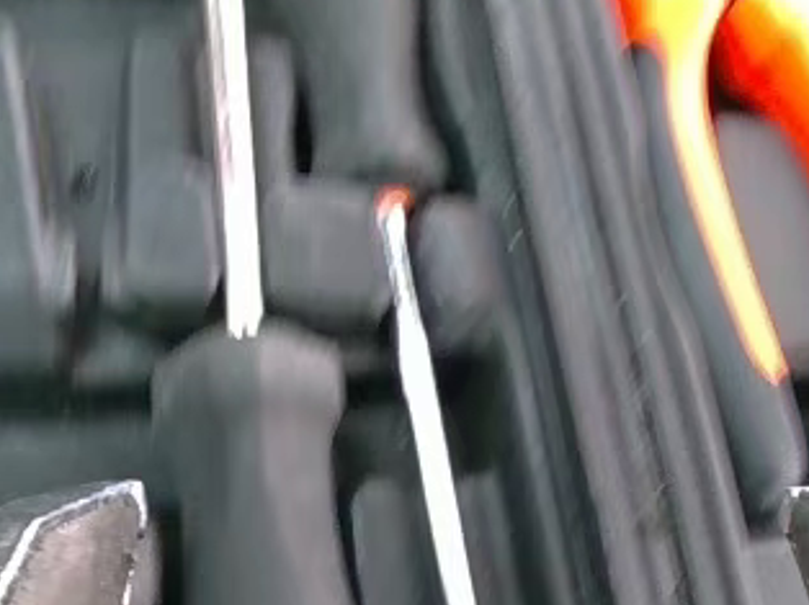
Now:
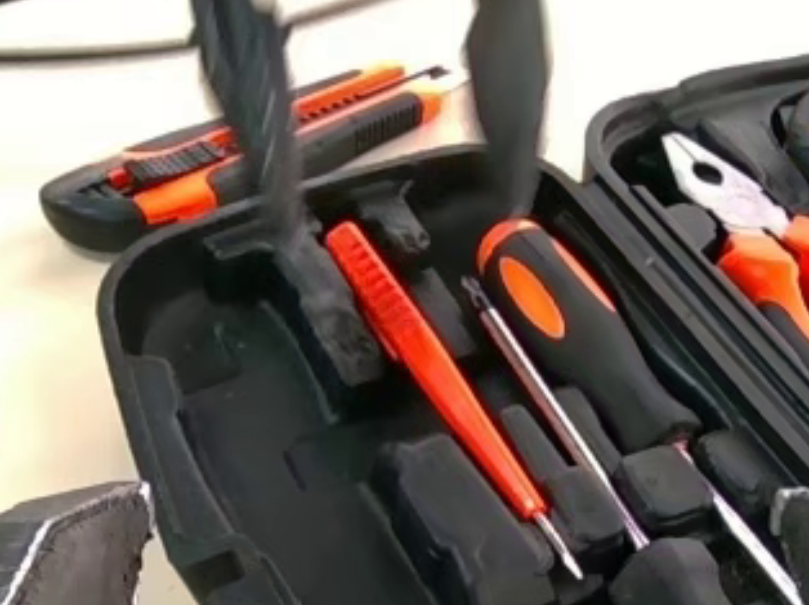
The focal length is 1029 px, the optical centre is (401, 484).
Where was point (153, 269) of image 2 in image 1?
out of view
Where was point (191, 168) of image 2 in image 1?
out of view
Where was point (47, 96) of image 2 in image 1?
out of view
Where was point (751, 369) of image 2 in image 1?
[561, 126]
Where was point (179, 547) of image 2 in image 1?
out of view
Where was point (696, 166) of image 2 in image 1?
out of view
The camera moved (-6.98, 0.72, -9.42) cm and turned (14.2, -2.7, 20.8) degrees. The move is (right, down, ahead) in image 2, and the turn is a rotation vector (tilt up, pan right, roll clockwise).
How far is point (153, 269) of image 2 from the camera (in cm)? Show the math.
Same point in image 1: out of view, so can't triangulate
Estimated depth: about 27.3 cm
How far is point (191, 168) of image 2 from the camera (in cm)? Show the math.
Same point in image 1: out of view, so can't triangulate
Estimated depth: about 31.4 cm
